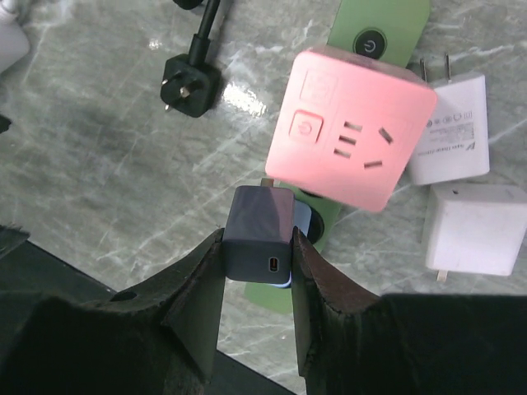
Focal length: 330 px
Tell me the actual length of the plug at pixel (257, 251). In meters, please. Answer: 0.042 meters
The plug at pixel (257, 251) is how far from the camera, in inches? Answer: 5.0 inches
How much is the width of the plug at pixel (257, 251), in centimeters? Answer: 2.7 centimeters
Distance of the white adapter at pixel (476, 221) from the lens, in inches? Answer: 8.0 inches
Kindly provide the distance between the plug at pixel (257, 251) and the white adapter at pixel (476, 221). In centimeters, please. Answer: 15.7 centimeters
